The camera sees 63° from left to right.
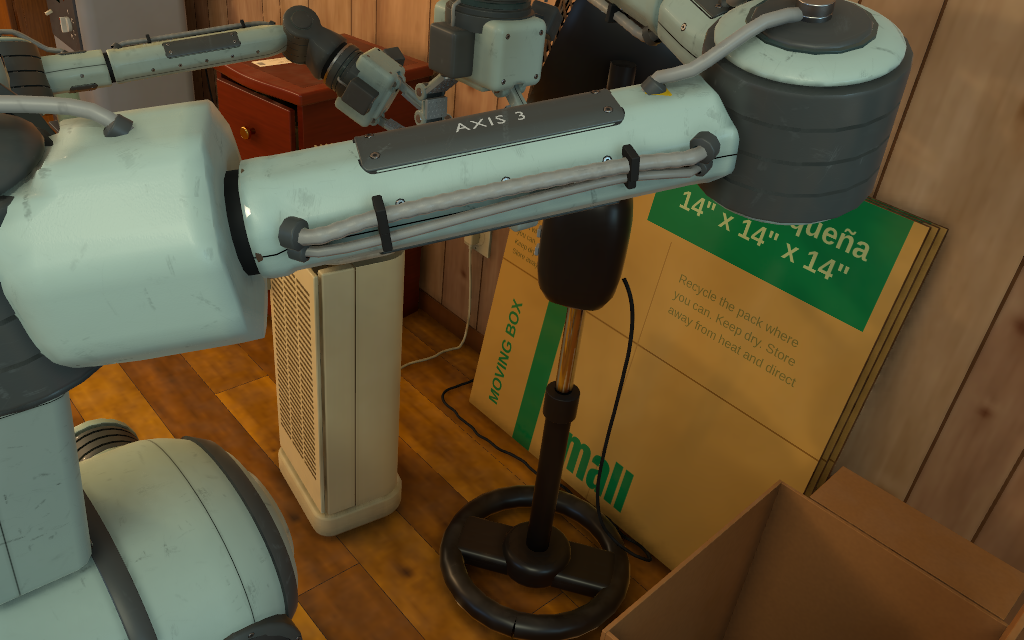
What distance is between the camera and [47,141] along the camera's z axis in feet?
1.047

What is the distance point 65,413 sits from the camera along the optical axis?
50.5 cm

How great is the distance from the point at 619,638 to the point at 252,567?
38.2 cm

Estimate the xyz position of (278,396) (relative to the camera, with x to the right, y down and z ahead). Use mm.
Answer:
(-417, 137, 1487)

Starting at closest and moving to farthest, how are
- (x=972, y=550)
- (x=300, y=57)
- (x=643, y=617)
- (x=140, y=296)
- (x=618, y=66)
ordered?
(x=140, y=296)
(x=618, y=66)
(x=643, y=617)
(x=972, y=550)
(x=300, y=57)

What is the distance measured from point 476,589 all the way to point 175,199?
1.161m

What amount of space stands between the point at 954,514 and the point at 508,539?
2.248ft

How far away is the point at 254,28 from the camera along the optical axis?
1.035m

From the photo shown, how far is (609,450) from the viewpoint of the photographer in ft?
5.027

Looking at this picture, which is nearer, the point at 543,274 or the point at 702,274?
the point at 543,274

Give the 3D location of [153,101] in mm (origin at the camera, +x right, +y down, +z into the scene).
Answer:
(-1049, -639, 2438)

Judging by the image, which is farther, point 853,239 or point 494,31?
point 853,239

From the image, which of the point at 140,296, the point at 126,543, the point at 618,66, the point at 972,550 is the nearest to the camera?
the point at 140,296

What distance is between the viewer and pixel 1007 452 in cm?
110.0

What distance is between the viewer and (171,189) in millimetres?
292

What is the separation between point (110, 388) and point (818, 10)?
1.710 m

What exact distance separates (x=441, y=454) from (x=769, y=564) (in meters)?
0.753

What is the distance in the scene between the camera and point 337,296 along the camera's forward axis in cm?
120.6

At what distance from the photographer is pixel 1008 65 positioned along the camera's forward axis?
0.967 m

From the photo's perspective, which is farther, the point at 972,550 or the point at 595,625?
the point at 595,625

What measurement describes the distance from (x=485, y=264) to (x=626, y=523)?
65.1cm

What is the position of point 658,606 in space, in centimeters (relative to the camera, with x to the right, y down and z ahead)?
(15.8, 30.9, 89.8)

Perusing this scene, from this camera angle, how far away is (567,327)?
1.172m
